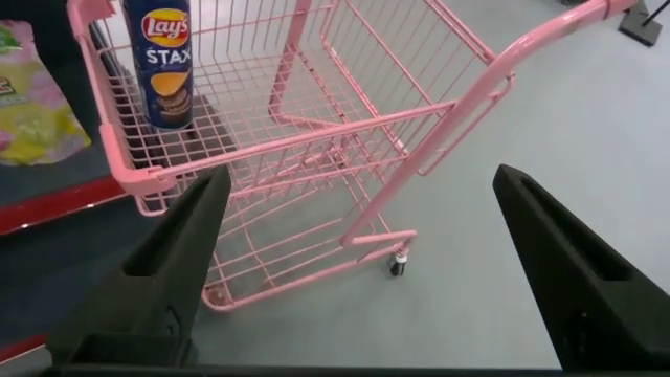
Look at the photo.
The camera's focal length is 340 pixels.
point 215,178 z-depth (centimetres): 11.0
point 546,161 range from camera (centimetres): 144.3
measured depth of point 142,126 (centimetres): 49.1
camera distance point 532,75 minus point 510,262 (centimetres): 50.2
point 276,293 distance to camera (centimetres): 99.5
